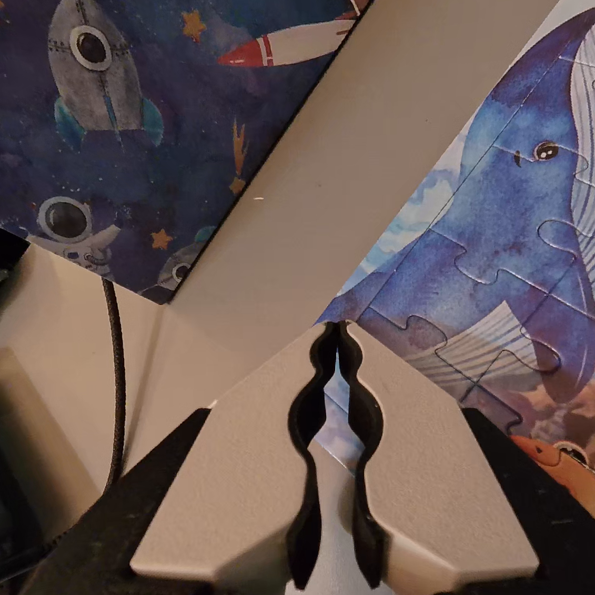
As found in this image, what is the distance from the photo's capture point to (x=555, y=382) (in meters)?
0.11

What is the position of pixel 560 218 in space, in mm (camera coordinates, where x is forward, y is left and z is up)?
(130, -82, 23)

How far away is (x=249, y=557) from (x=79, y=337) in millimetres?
198

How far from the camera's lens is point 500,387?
12.0 cm

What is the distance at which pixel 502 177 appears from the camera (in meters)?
0.14

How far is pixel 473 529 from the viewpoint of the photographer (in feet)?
0.20

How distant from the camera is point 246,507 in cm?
7.0

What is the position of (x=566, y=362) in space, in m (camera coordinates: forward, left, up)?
(0.113, -0.078, -0.019)

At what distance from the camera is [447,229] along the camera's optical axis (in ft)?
0.49

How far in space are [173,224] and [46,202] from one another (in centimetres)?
4.4

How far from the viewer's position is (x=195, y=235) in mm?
200

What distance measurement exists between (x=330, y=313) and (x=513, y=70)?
0.11 metres

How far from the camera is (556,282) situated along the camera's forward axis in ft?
0.41

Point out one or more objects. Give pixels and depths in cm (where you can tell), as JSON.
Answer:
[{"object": "braided cable", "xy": [118, 364]}, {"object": "pale table", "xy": [254, 255], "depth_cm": 18.9}, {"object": "flat box", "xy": [58, 64], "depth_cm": 15.5}]
